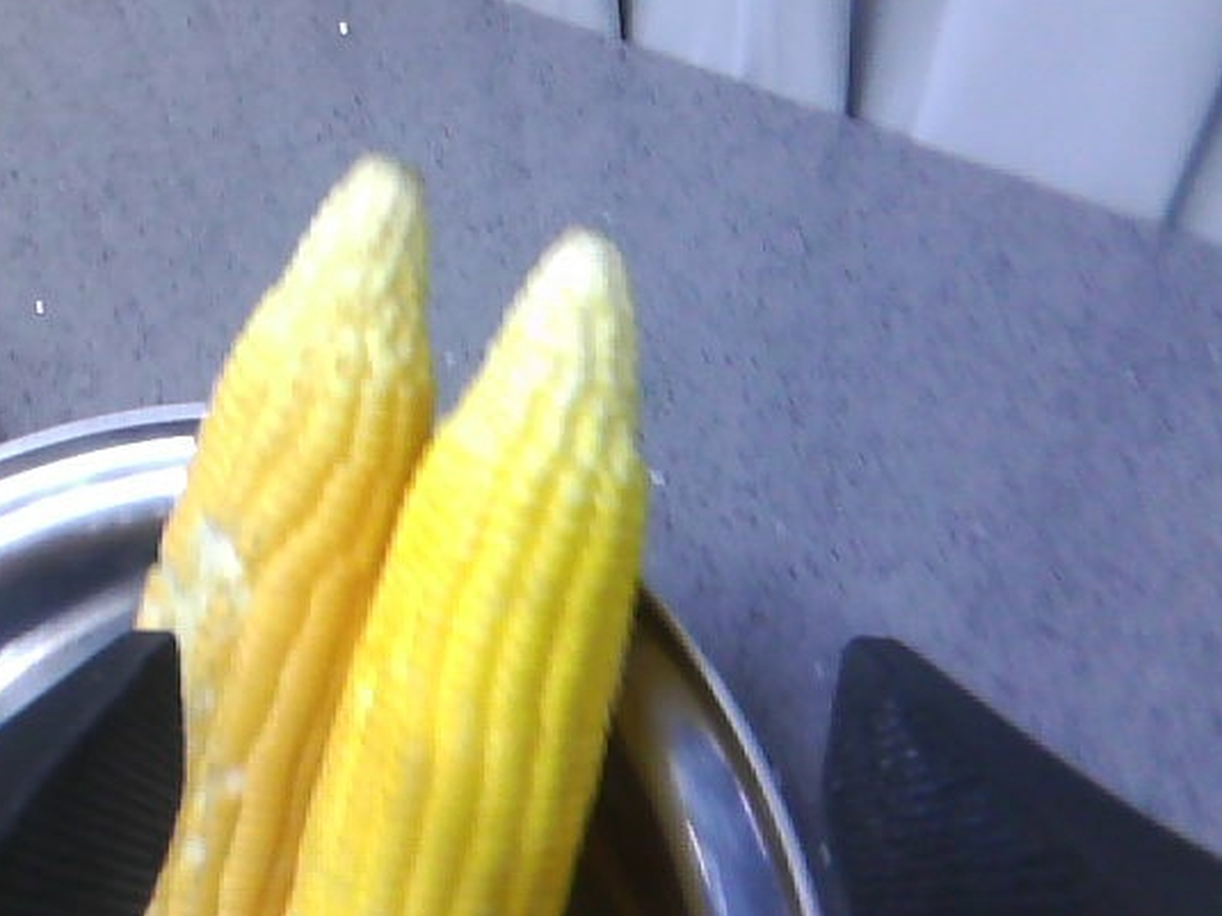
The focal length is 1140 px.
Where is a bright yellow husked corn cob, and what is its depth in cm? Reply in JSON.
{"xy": [462, 757], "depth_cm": 18.4}
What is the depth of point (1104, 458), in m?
0.38
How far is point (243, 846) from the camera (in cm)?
21.8
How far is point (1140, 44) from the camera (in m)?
0.39
